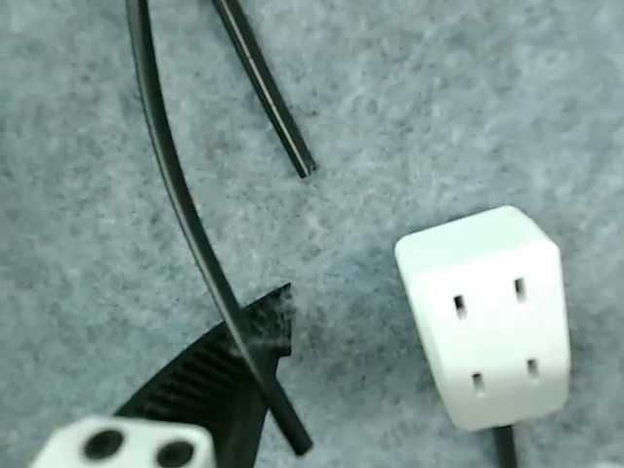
Depth reading at the spot at column 291, row 58, in cm? Approximately 8.4 centimeters
How much more distant from the viewpoint is the spot at column 351, row 292 than the spot at column 534, row 309, in cm? Approximately 2.1 centimeters
Depth to the spot at column 65, row 207, please. Report lengths in cm. Approximately 9.8 centimeters
how far the spot at column 65, row 207 from the spot at column 534, row 309
Report lengths in cm. Approximately 10.0 centimeters
The spot at column 435, row 182 is how far from the spot at column 20, row 224, in cm? Approximately 9.3 centimeters
What is the Euclidean distance between the spot at column 291, row 58 and the spot at column 351, row 292, in cm? Approximately 5.3 centimeters
What's the depth to the spot at column 435, row 182, in cm? Approximately 9.3 centimeters
From where this photo was taken, how far away is the spot at column 20, row 224, in cm? Approximately 10.0 centimeters
